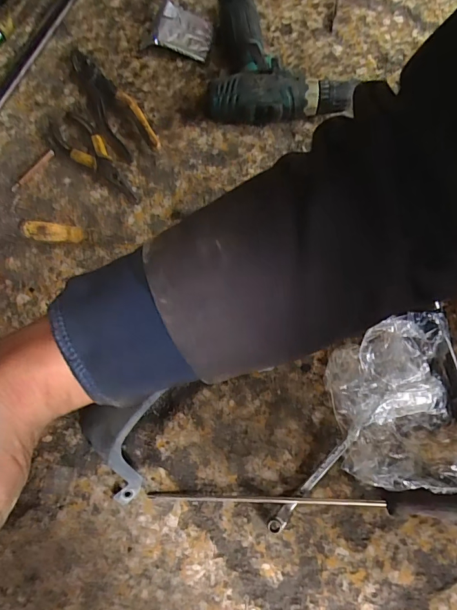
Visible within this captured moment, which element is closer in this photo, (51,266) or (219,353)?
(219,353)

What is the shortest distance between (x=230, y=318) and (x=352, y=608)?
38.5 centimetres

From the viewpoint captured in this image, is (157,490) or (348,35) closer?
(157,490)

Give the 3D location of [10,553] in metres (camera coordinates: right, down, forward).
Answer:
(-0.225, 0.257, 0.407)

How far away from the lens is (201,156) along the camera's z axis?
0.54 m

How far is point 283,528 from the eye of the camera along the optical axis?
0.41 metres

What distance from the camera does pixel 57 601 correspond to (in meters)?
0.40

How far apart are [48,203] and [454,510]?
584 millimetres

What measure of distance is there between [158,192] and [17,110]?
24.1cm

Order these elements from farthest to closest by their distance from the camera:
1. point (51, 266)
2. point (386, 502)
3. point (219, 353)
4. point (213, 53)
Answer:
point (213, 53) > point (51, 266) > point (386, 502) > point (219, 353)

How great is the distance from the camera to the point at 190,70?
57.5 cm

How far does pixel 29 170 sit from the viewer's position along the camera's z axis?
1.715 feet

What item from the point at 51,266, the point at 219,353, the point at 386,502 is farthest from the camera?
the point at 51,266

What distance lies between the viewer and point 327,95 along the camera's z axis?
1.694ft

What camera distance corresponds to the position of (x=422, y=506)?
0.40m

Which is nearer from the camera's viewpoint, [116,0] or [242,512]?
[242,512]

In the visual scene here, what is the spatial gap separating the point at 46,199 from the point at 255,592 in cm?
51.9

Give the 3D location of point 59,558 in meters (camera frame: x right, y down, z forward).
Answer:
(-0.175, 0.262, 0.407)

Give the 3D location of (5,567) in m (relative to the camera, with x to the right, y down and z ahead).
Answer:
(-0.229, 0.269, 0.404)

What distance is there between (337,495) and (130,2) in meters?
0.74

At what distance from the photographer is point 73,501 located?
42.1 cm

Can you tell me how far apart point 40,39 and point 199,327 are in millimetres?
629

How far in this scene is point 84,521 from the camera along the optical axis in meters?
0.42
